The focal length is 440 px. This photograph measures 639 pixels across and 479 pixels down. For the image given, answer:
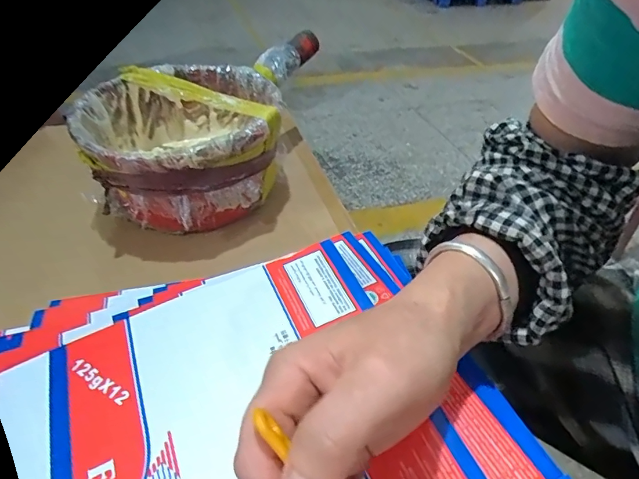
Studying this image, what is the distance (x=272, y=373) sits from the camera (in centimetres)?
18.2

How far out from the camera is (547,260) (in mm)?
241

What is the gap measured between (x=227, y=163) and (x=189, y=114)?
17.2cm

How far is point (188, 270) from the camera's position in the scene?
399 millimetres

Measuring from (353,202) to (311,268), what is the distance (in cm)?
153.8

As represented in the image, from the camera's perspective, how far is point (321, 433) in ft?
0.482

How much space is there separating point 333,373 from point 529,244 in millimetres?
138

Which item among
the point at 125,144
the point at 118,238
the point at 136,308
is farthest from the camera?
the point at 125,144

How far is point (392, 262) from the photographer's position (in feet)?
1.267

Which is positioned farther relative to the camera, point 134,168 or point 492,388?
point 134,168

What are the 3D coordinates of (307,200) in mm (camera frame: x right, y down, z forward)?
(-13, -41, 470)

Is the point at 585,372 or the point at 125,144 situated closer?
the point at 585,372

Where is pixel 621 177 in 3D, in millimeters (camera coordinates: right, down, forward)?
(192, -39, 282)

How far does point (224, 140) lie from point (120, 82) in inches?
7.01

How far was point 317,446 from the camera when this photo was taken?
0.145m

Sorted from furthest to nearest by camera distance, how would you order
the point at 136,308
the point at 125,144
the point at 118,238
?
the point at 125,144, the point at 118,238, the point at 136,308

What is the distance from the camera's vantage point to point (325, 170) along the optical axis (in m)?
2.055

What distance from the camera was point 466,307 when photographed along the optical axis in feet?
0.712

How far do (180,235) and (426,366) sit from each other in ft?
1.019

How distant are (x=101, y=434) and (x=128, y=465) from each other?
2.7cm

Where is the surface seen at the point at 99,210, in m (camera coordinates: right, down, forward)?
(-0.208, -0.027, 0.417)

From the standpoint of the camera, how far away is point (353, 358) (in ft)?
0.564

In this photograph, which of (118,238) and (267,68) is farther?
(267,68)
